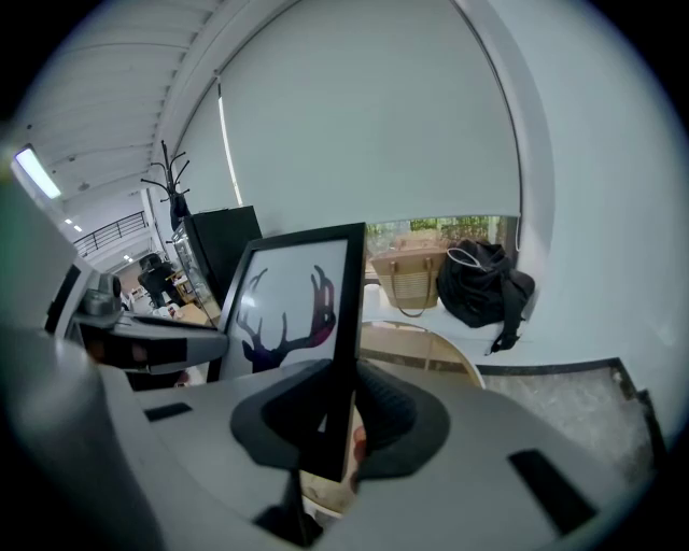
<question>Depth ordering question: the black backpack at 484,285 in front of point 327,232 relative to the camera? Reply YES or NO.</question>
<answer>NO</answer>
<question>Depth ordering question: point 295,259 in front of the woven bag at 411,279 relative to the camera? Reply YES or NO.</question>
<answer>YES</answer>
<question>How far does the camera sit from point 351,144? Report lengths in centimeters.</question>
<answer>About 62.2 centimeters</answer>
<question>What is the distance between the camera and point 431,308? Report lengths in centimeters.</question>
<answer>About 71.6 centimeters</answer>
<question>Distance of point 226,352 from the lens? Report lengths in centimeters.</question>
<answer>About 13.6 centimeters</answer>
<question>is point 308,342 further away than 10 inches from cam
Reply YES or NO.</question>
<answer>NO</answer>
